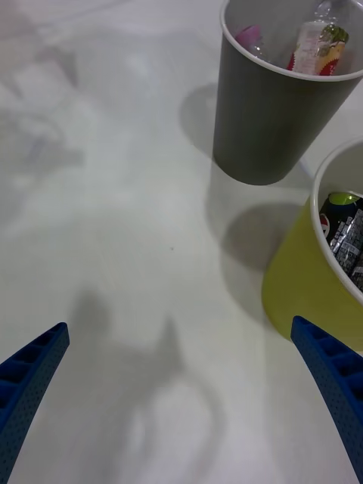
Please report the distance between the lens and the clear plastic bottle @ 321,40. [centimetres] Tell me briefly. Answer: Its depth is about 38.0 centimetres.
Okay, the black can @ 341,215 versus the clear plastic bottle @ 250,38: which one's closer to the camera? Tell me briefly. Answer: The black can is closest.
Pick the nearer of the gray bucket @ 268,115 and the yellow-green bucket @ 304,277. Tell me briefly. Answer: Closer: the yellow-green bucket
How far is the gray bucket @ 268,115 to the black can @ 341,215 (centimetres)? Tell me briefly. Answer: Around 16.8 centimetres, point to point.
